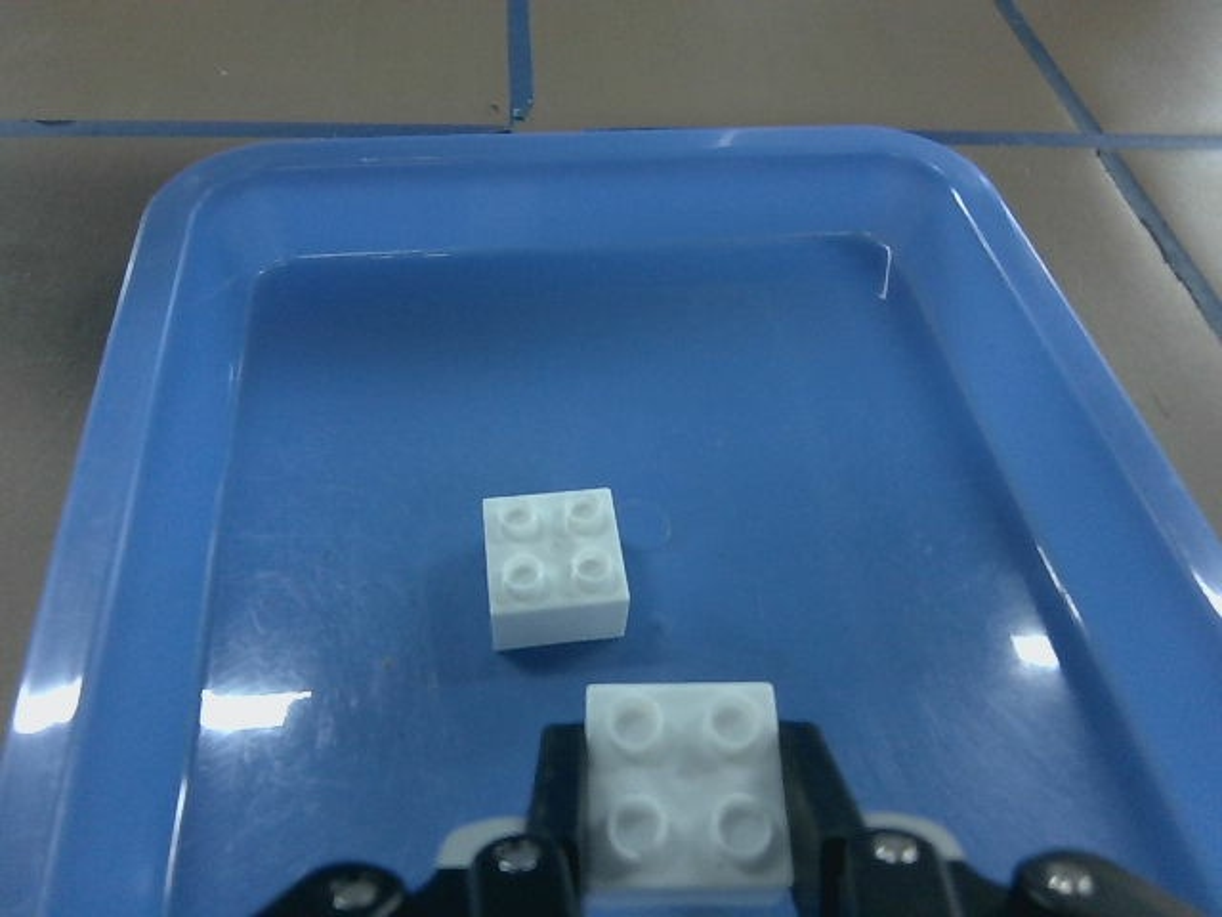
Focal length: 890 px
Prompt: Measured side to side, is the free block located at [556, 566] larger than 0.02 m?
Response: Yes.

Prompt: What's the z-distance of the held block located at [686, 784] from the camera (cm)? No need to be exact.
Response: Roughly 14 cm.

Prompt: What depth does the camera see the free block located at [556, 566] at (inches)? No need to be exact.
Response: Roughly 8 in.

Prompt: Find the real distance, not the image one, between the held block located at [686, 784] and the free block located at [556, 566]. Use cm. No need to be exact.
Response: Roughly 7 cm.

